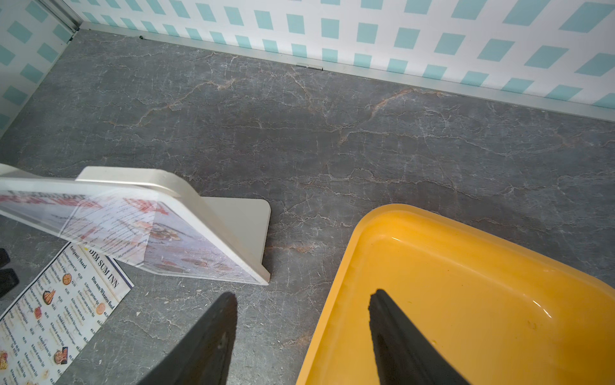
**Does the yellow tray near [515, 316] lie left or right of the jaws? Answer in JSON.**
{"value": "right"}

